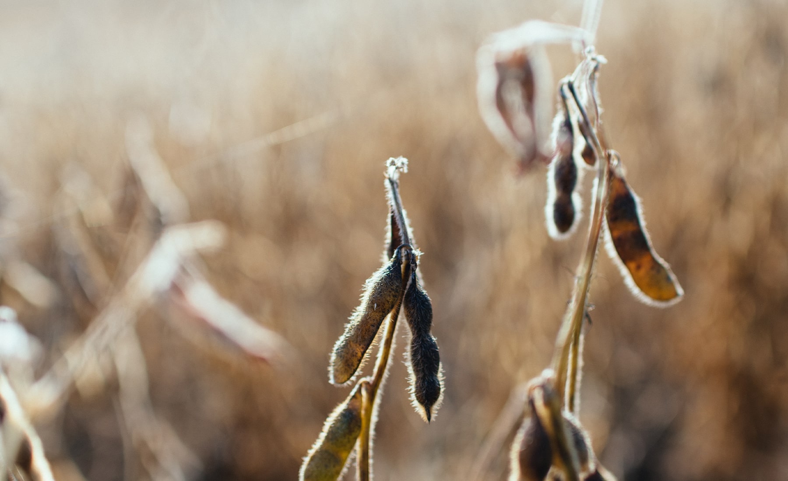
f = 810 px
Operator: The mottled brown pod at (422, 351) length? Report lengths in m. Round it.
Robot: 0.04
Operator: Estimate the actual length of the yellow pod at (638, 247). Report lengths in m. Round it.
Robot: 0.04
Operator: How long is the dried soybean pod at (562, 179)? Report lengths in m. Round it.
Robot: 0.05
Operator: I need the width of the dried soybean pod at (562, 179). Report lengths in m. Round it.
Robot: 0.01
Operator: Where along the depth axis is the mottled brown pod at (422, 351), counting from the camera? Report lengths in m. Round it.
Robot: 0.21
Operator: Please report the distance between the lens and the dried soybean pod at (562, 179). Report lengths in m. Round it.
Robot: 0.24
